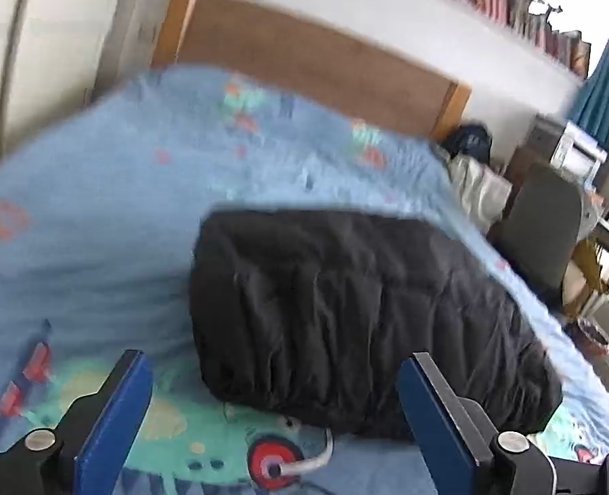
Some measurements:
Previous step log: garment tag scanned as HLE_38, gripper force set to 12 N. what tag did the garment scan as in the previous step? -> The garment tag scanned as HLE_38.
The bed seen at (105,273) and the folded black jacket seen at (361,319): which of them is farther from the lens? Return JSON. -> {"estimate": "bed"}
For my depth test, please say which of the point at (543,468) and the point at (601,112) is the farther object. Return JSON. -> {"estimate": "point at (601,112)"}
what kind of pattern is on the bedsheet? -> It has colourful cartoon-style printed shapes scattered over it.
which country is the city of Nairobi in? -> Nairobi is in Kenya.
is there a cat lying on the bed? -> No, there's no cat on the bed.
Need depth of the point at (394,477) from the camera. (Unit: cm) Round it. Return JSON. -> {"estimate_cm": 40}
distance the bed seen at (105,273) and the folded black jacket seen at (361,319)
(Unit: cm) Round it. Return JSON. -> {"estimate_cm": 37}
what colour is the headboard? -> Brown
